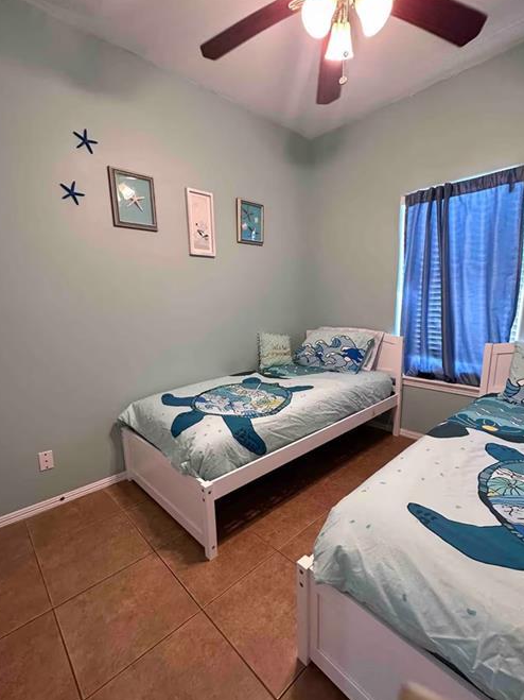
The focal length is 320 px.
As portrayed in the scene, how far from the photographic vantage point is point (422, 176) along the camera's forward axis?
254 centimetres

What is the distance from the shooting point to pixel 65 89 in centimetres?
193

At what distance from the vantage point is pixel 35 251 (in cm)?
187

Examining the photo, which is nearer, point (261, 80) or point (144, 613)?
point (144, 613)

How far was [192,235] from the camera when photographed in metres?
2.48

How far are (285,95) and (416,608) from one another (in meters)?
3.14

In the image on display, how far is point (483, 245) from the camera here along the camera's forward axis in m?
2.27

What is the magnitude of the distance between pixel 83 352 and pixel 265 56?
219cm

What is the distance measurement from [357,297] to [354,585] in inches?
102

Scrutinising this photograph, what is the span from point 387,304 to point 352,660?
8.25 ft

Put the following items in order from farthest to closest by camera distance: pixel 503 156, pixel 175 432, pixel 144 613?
pixel 503 156 > pixel 175 432 > pixel 144 613

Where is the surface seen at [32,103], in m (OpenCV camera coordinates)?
(-1.22, -1.31, 1.83)

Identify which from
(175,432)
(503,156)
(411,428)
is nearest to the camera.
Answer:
(175,432)

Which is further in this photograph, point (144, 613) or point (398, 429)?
point (398, 429)

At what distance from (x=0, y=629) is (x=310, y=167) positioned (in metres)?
3.89

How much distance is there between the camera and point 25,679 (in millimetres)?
1064

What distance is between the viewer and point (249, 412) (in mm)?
1858

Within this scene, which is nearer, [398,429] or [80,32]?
[80,32]

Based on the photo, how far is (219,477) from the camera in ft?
4.97

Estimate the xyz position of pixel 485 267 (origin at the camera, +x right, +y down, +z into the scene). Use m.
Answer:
(1.60, -0.58, 2.26)

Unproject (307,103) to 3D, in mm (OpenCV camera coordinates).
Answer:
(368, -1950, 2652)

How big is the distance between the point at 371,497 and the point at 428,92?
2.93 m

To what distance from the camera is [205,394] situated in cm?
218
